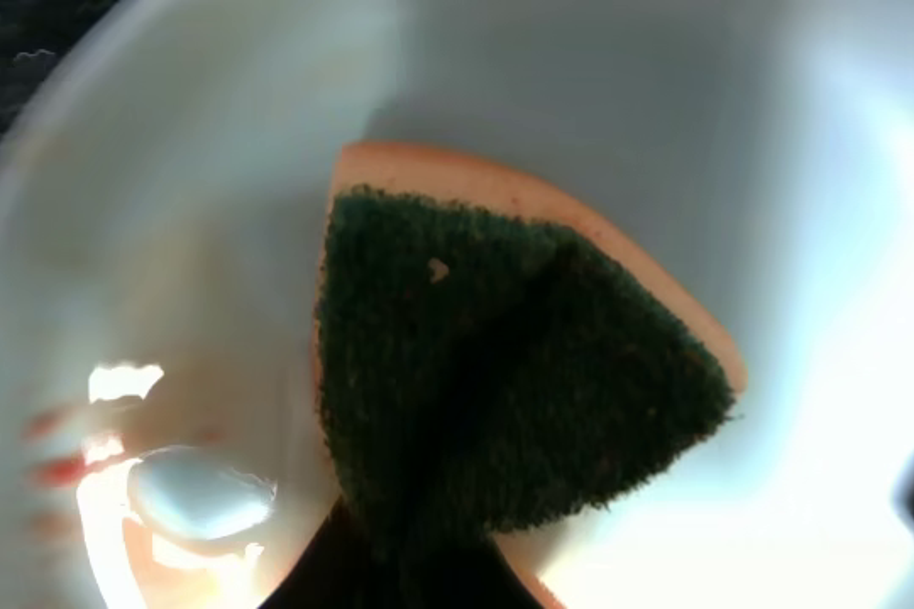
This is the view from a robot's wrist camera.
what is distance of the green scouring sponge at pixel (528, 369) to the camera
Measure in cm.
10.3
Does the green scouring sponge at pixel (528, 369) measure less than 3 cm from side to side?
no
